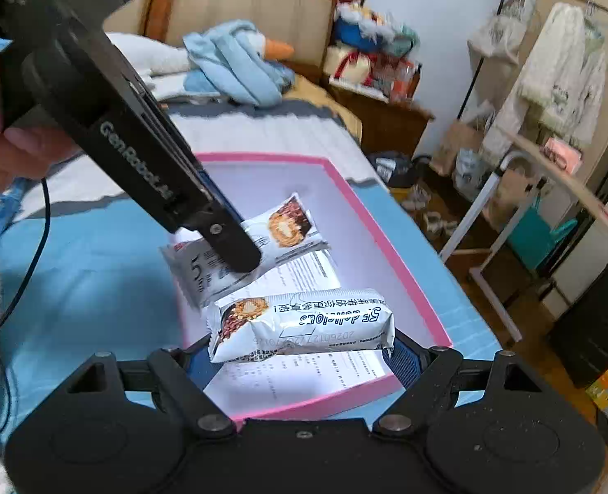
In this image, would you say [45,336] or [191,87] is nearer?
[45,336]

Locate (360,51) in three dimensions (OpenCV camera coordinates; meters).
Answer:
(0.226, -0.797, 1.060)

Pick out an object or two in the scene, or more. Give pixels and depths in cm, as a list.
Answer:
- blue plush [234,66]: 76.5 cm

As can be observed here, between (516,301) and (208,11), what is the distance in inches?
70.15

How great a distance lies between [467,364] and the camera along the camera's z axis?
0.08m

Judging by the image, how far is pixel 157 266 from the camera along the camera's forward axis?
1.173 ft

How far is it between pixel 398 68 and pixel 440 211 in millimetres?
781

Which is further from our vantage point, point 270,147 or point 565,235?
point 565,235

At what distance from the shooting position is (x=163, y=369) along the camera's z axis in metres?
0.08

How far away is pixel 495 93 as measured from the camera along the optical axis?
1411mm

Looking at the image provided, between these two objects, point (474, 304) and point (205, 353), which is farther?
point (474, 304)

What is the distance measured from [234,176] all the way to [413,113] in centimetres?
101.6

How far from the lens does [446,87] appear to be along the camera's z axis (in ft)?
4.70

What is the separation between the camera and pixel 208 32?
0.74 meters

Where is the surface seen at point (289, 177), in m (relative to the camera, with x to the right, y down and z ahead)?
(-0.020, -0.093, 0.406)

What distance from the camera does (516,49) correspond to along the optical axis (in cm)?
102.0

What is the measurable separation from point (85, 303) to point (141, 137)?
0.995 feet

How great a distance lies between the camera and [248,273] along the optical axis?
0.17 meters
